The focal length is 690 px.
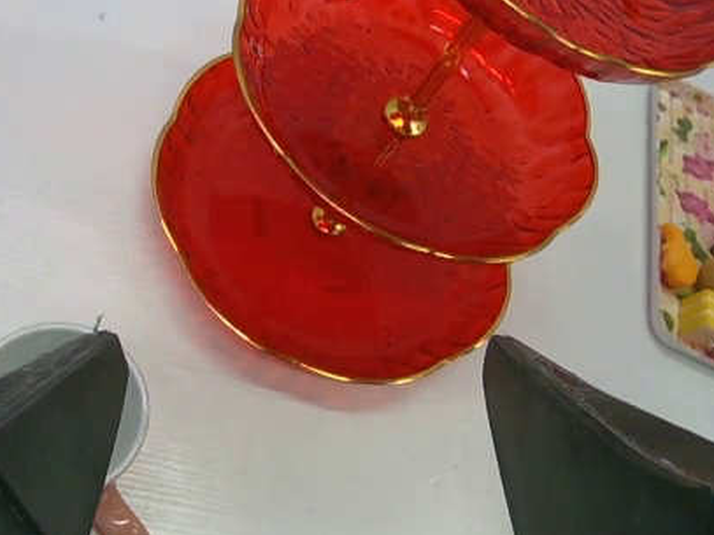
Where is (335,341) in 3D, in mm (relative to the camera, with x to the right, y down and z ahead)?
(-12, 42, 396)

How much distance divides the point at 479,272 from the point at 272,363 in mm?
149

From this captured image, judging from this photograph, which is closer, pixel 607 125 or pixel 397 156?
pixel 397 156

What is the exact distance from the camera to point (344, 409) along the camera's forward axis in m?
0.40

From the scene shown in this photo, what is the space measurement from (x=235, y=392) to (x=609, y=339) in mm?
284

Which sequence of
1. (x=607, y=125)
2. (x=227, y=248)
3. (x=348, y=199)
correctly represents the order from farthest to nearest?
1. (x=607, y=125)
2. (x=227, y=248)
3. (x=348, y=199)

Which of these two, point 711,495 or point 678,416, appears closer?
point 711,495

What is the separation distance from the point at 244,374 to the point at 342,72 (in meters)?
0.17

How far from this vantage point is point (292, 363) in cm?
36.3

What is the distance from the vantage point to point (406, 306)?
434mm

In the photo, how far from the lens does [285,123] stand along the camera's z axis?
0.30 meters

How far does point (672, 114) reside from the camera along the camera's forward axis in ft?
2.17

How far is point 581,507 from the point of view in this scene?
0.09 meters

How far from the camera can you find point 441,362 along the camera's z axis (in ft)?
1.31

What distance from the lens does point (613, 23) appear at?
0.845ft

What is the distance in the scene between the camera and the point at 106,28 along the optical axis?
444 mm

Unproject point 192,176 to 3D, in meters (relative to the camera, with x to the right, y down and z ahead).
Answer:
(-0.096, -0.053, 0.394)

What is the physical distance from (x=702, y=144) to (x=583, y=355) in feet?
0.97

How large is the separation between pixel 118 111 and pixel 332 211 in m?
0.22

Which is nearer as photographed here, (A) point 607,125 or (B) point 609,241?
(B) point 609,241

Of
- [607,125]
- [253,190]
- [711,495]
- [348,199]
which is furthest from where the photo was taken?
[607,125]

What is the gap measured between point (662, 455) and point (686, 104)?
683mm

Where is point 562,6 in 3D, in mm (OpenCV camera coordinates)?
(76, -97, 258)
